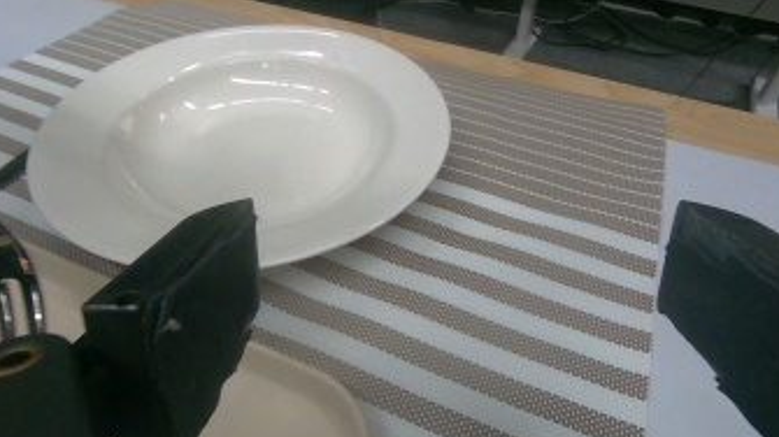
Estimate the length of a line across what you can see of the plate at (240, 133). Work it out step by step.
Physical size ≈ 20.6 cm
Edge pixels: (31, 146), (447, 146)
Apparent size = 447 − 31 = 416 px
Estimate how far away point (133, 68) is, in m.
0.30
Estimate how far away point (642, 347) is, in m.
0.22
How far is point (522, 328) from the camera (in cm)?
22.4
